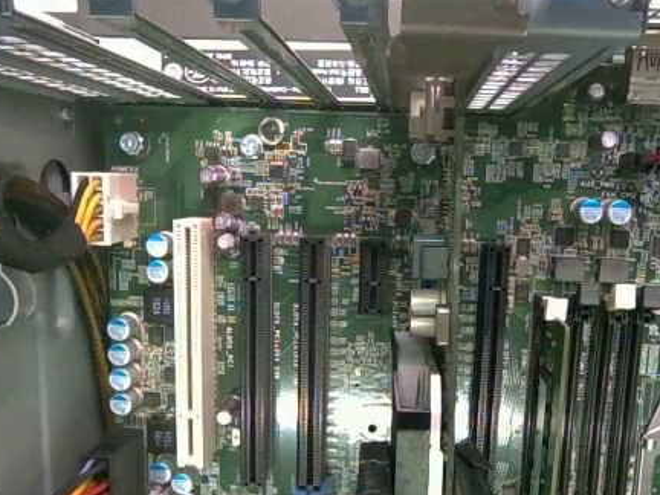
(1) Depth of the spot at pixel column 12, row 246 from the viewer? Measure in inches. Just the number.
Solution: 6.3
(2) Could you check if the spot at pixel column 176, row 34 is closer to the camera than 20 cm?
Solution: yes
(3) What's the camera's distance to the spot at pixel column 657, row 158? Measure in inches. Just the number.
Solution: 6.8
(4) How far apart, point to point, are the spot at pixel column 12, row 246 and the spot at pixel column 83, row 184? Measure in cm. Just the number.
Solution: 3.9
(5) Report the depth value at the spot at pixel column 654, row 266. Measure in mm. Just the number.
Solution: 196
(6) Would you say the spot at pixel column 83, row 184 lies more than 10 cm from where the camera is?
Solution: yes
